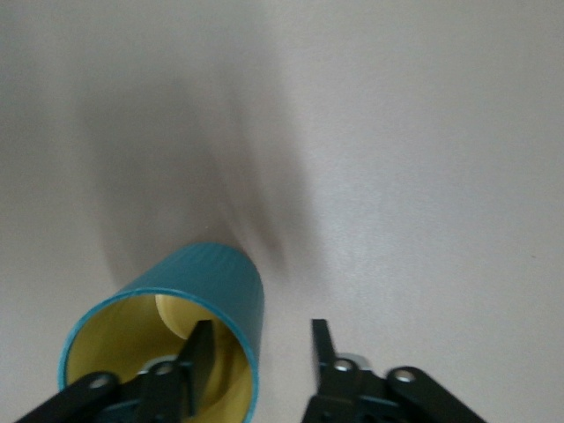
Q: Could you estimate how far the wall at <397, 176> is from the camera? Use a full sentence.
A: Along the camera's viewing axis, the wall at <397, 176> is 21.8 cm out.
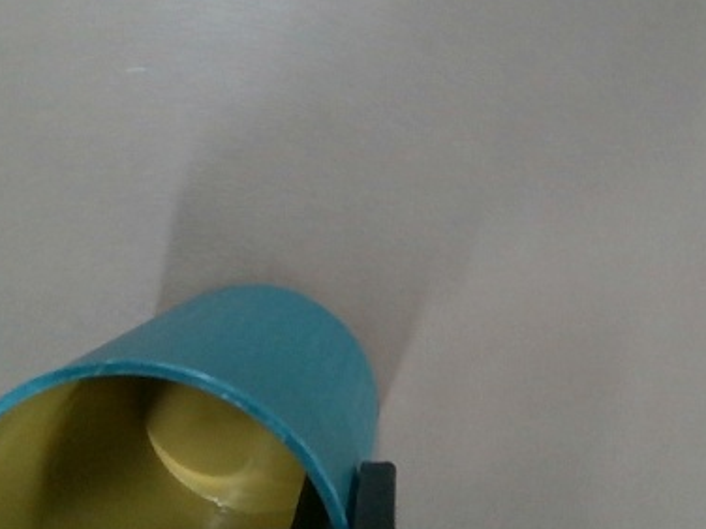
Q: Could you estimate how far the surface at <626, 102> is from the camera? Use a full sentence.
A: Along the camera's viewing axis, the surface at <626, 102> is 22.0 cm out.
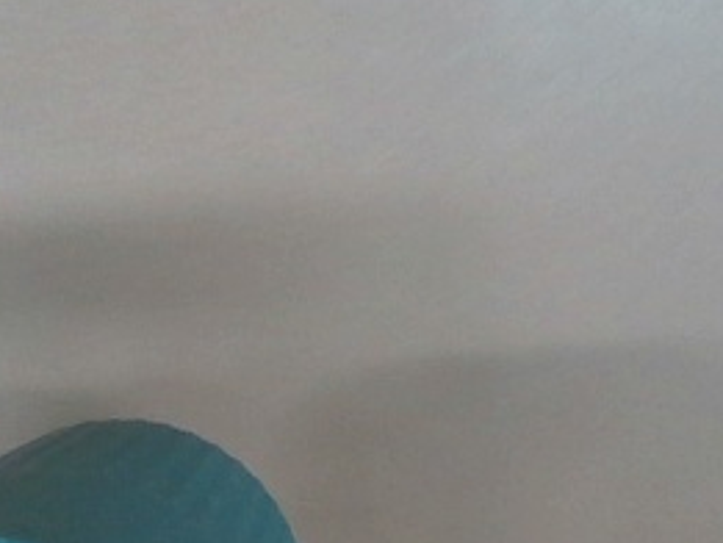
Q: Could you estimate how far the surface at <186, 167> is from the camera? Use a full sentence.
A: Along the camera's viewing axis, the surface at <186, 167> is 29.2 cm out.
